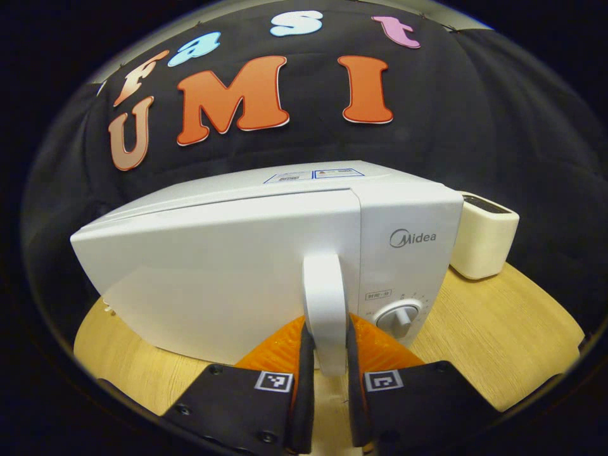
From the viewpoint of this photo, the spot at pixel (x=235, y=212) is ten centimetres away.
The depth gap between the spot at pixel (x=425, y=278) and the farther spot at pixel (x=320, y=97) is thirty-four centimetres.
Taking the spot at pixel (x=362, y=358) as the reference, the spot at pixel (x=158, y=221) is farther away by three centimetres.
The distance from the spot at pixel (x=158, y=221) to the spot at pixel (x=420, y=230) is sixteen centimetres.
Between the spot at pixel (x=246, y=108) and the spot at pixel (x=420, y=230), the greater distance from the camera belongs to the spot at pixel (x=246, y=108).
